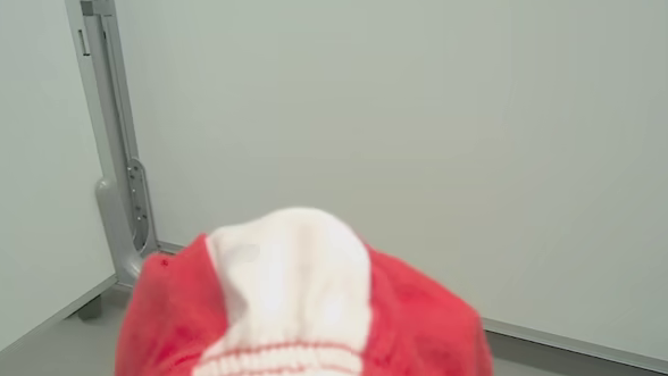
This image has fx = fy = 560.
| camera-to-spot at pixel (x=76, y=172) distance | 80.8 cm |
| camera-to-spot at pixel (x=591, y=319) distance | 76.6 cm |
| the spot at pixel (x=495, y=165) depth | 74.9 cm |
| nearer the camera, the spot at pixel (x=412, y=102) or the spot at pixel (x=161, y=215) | the spot at pixel (x=412, y=102) |
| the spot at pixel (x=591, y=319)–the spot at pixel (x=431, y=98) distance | 36.7 cm |
